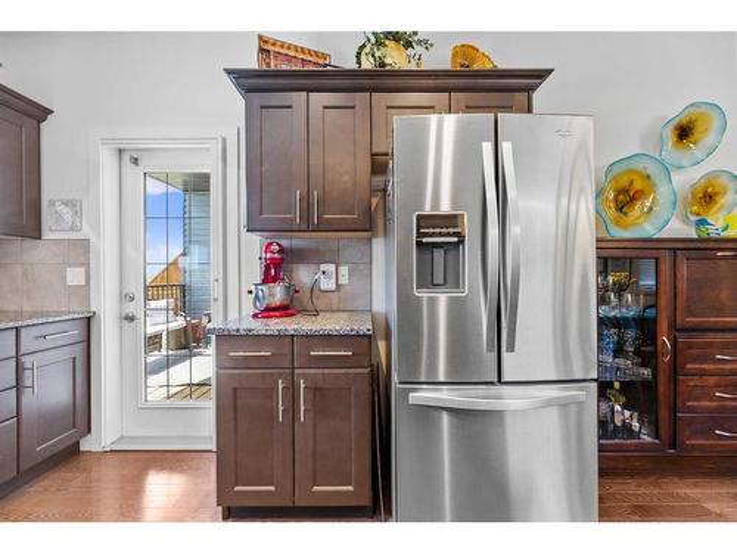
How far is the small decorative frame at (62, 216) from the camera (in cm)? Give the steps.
Endpoints: (45, 216), (82, 216)
Actual span ≈ 23.5 cm
Span in the image = 82 − 45 = 37 px
Focal length ≈ 460 px
Distance = focal length × actual span ÷ span in the image = 460 × 23.5 ÷ 37 = 292.2 cm
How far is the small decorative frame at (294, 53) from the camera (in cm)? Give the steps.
Endpoints: (257, 53), (330, 55)
Actual span ≈ 39.4 cm
Span in the image = √((330 − 257)² + (55 − 53)²) = 73 px
Distance = focal length × actual span ÷ span in the image = 460 × 39.4 ÷ 73 = 248.3 cm
